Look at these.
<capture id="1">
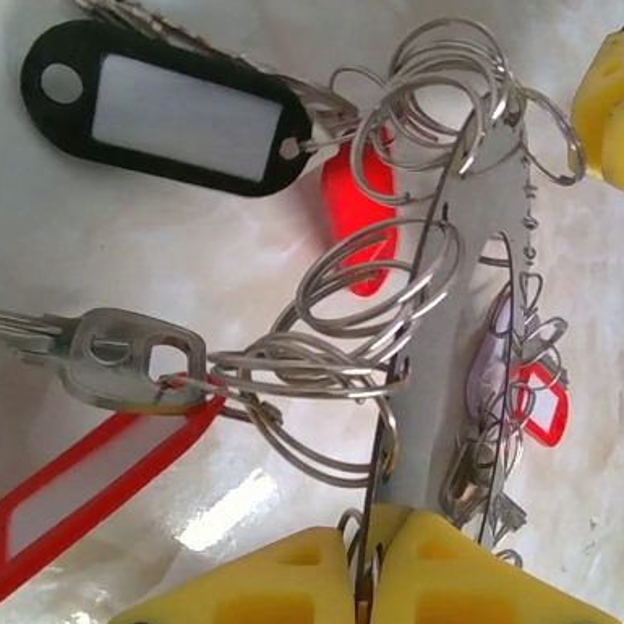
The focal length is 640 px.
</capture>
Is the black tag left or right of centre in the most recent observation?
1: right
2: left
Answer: 2
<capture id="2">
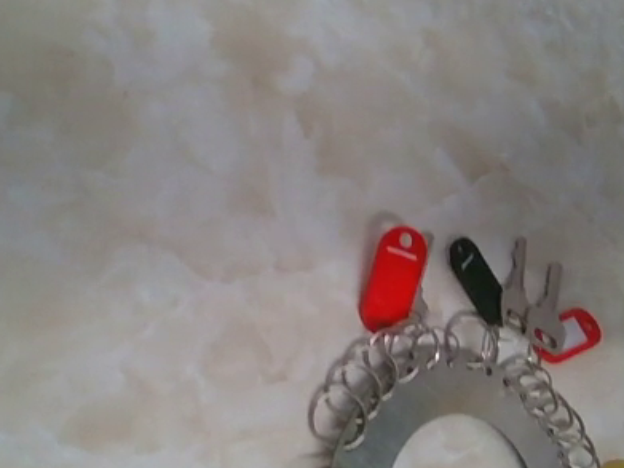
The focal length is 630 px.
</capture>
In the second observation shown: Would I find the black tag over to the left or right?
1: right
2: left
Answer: 1
